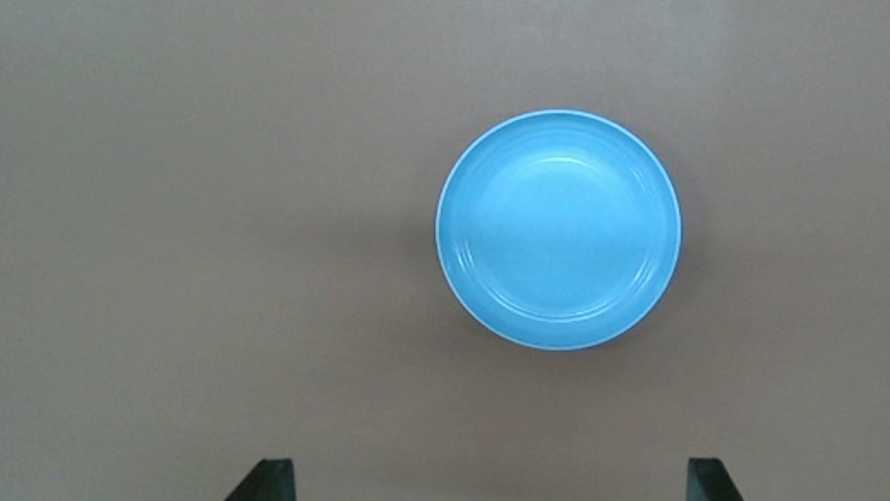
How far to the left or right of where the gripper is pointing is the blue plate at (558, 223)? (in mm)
Best guess: 29 millimetres to the right.

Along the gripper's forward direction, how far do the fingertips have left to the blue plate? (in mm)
About 395 millimetres.

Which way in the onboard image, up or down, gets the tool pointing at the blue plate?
Up.

